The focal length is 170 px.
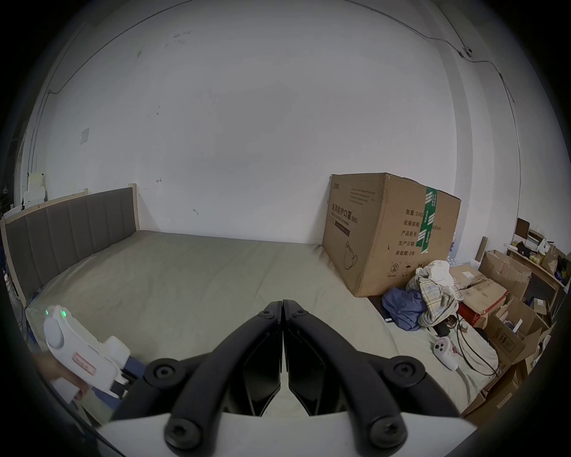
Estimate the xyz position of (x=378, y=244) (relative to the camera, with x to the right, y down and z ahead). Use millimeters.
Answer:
(346, 58, 567)

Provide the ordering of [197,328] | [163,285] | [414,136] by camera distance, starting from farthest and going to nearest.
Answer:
[414,136]
[163,285]
[197,328]

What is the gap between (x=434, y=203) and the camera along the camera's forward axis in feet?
1.729

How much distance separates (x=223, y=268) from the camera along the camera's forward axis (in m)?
0.747

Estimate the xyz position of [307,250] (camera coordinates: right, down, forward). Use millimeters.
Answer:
(137, 139, 1073)

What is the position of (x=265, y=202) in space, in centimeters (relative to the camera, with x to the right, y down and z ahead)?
(-13.7, -17.7, 112.4)

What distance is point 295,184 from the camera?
1.100 m

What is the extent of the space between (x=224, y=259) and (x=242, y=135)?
2.599 feet

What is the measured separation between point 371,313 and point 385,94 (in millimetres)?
1509

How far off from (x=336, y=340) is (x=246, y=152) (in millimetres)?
1141

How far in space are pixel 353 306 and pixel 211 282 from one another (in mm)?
570

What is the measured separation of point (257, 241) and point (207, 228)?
38.4cm

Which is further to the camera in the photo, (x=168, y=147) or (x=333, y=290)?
(x=168, y=147)

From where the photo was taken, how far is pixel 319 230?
1.199m

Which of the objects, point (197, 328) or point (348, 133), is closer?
point (197, 328)

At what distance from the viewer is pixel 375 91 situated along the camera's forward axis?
898 mm

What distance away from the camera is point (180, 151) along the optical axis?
97.7cm

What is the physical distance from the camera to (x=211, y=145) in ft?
3.245

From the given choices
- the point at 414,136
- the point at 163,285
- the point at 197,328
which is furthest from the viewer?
the point at 414,136

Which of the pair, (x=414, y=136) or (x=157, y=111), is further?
(x=414, y=136)

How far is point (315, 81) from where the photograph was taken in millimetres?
884

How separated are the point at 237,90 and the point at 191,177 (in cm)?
69.8

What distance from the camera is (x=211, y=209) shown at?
1.110 m
